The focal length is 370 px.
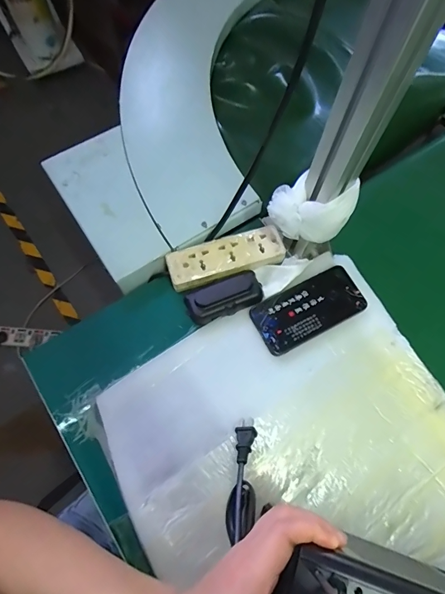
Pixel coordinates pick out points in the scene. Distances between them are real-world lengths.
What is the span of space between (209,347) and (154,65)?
0.570 m

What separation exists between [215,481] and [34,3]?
1.740 meters

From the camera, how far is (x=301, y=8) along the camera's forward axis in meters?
0.878

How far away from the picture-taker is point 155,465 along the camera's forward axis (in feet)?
1.489

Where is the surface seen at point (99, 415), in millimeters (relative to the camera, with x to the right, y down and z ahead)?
(-157, 151, 471)

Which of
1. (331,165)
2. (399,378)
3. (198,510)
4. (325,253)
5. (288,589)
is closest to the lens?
(288,589)

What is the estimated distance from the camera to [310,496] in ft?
1.453

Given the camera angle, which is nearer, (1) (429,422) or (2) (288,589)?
(2) (288,589)

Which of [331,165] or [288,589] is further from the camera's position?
[331,165]

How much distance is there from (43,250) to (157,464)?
4.159 feet

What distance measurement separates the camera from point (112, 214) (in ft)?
1.760

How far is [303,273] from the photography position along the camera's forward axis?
533 millimetres

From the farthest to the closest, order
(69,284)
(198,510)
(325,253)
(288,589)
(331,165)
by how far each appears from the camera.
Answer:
(69,284) → (325,253) → (198,510) → (331,165) → (288,589)

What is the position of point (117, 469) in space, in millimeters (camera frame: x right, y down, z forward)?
(-128, 210, 451)

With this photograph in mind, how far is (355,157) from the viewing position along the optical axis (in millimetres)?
359

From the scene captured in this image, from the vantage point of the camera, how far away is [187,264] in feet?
1.705

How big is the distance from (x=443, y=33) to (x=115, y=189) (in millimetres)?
758

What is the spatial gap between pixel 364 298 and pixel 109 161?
43.9 cm

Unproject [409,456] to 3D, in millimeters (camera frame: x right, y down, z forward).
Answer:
(232, 199, 459)

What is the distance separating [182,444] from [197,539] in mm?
103

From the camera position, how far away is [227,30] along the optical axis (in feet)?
2.361

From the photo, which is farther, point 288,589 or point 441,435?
point 441,435

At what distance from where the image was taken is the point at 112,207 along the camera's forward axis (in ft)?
1.788
